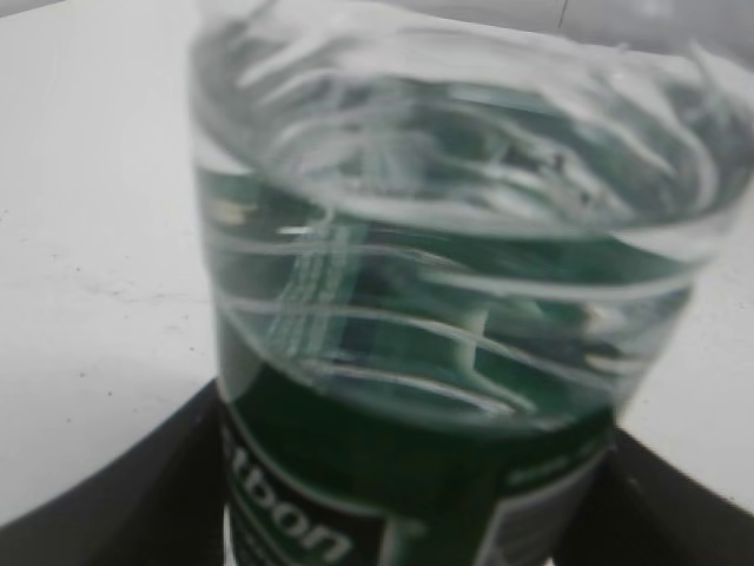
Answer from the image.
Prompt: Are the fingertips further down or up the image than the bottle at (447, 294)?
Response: down

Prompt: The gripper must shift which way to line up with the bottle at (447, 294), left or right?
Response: right

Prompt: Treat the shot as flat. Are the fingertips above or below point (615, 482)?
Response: above

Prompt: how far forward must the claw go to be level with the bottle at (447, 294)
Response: approximately 8.4 cm

